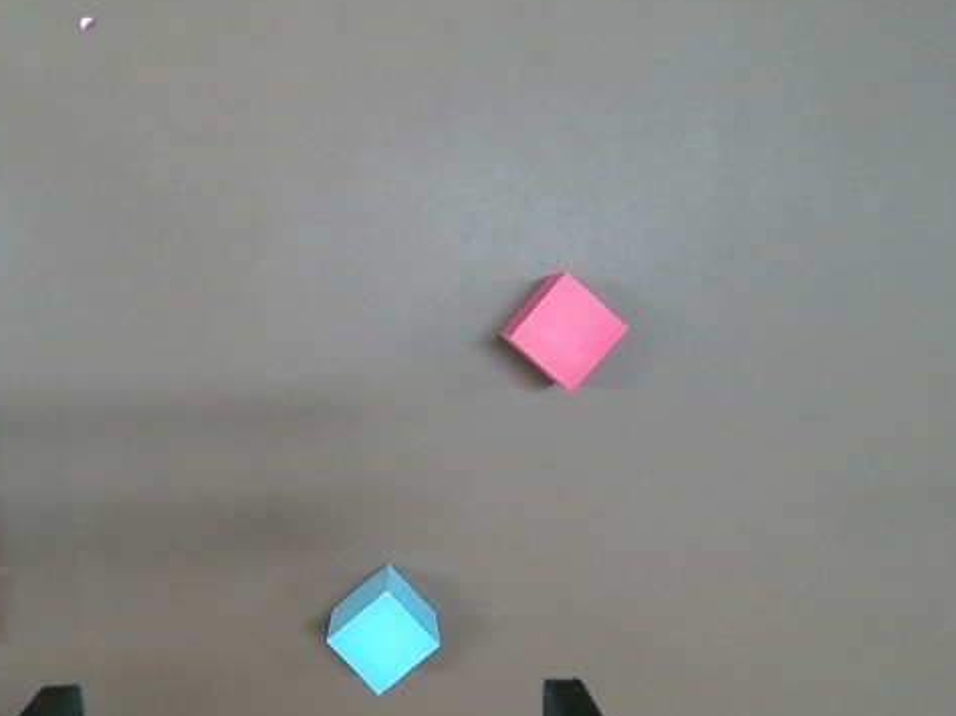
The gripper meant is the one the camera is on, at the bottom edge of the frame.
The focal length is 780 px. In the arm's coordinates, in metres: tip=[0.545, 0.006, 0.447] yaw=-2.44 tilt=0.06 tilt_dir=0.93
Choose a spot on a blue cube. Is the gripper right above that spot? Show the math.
Blue cube: pixel (384, 628)
Going straight down, the gripper lands at: (381, 410)
Gap right in the image ~ 0.002 m
Gap up in the image ~ -0.154 m
Image right, in the arm's axes = (cos(yaw), sin(yaw)) = (cos(-2.44), sin(-2.44)) = (-0.764, -0.645)
Image up, in the arm's axes = (-sin(yaw), cos(yaw)) = (0.645, -0.764)
Move = gap right * image right + gap up * image up = 0.002 * (-0.764, -0.645) + (-0.154) * (0.645, -0.764) = (-0.101, 0.116) m
Target = tip + move = (0.545, 0.006) + (-0.101, 0.116) = (0.444, 0.122) m
Distance to move = sqrt((-0.101)**2 + 0.116**2) = 0.154 m
Lined up (within 0.02 m)? 0.154 >= 0.02, so no
